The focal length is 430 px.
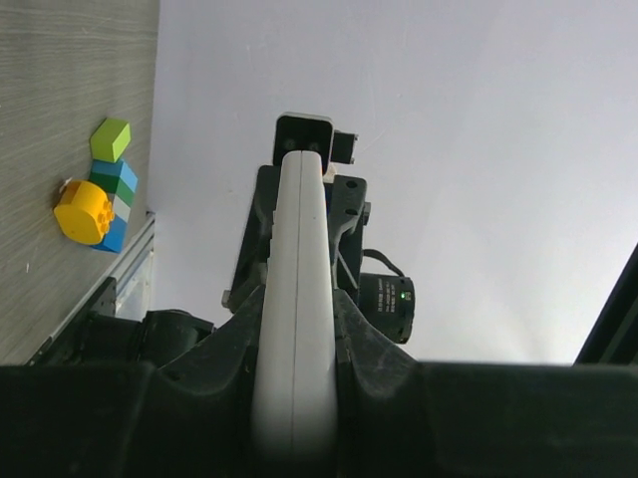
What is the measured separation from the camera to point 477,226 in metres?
0.82

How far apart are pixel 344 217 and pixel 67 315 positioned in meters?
0.37

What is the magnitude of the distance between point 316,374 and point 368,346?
1.4cm

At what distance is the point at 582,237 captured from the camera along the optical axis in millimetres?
841

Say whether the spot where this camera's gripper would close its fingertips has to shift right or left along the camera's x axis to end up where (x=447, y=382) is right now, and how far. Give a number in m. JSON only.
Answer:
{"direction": "right", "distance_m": 0.019}

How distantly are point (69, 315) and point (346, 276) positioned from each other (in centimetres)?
38.0

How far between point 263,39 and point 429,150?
1.083ft

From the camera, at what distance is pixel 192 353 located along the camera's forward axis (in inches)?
3.34

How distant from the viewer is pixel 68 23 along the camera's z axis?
14.31 inches

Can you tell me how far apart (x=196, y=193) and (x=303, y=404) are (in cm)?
71.4

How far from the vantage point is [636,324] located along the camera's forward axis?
2.13 meters

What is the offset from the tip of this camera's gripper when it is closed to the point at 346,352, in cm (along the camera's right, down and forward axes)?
(1.4, 0.4, -6.1)

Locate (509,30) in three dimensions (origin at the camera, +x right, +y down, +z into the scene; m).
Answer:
(0.301, -0.329, 0.684)

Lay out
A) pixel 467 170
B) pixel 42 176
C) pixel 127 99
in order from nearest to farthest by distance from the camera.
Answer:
pixel 42 176 < pixel 127 99 < pixel 467 170

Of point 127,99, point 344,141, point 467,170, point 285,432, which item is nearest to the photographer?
point 285,432

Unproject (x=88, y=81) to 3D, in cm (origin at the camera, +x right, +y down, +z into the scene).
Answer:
(-23.1, -15.8, 42.1)

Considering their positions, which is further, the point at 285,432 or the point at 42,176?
the point at 42,176

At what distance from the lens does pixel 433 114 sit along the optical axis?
72.7cm

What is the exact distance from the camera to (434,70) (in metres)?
0.70

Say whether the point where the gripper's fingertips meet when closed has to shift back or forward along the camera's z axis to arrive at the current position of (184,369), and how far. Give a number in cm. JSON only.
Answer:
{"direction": "back", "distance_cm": 7.4}

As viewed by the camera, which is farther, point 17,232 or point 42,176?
point 42,176

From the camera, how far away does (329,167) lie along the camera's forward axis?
1.069 feet

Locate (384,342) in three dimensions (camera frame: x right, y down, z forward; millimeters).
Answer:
(14, 22, 93)

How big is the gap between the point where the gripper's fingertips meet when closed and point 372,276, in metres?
0.21

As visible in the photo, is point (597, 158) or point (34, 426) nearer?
point (34, 426)

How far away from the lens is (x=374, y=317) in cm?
33.1

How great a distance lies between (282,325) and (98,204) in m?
0.38
